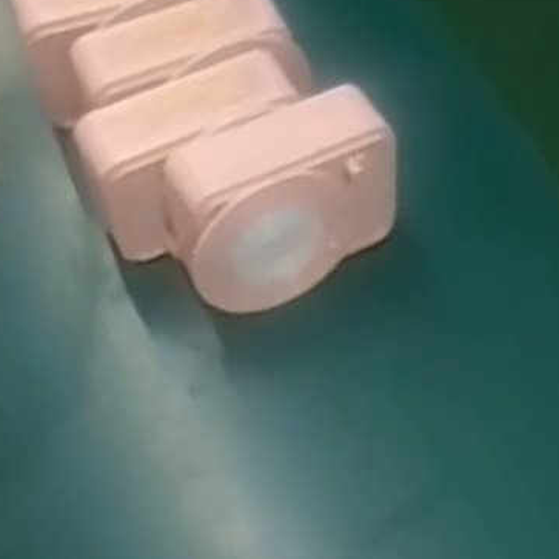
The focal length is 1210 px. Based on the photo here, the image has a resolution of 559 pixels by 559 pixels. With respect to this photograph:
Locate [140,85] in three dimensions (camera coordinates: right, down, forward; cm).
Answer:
(-7.7, -10.9, 70.4)

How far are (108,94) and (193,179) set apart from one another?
8.1 centimetres

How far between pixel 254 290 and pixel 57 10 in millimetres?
204

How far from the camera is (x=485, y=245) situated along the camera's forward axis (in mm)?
745

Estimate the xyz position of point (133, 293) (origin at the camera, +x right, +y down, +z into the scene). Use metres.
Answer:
(-0.088, 0.009, 0.753)

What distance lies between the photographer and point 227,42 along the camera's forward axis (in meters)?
0.71

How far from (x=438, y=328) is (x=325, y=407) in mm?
84

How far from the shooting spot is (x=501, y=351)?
702 millimetres

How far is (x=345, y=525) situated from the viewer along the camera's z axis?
2.150 ft

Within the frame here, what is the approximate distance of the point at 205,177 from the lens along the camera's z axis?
66.4 centimetres

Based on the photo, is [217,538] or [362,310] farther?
[362,310]

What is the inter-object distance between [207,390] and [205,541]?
99 mm

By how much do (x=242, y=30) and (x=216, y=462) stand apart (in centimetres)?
25.0

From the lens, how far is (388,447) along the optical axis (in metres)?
0.68

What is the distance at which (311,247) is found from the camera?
0.70 metres

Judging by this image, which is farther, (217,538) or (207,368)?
(207,368)

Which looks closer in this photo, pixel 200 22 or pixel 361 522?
pixel 361 522

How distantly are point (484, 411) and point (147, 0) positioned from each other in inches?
12.29

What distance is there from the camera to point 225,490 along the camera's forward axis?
26.13 inches

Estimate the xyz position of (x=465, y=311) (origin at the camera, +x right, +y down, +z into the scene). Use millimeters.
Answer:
(111, 19, 719)

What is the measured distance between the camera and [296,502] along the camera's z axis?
2.169 ft
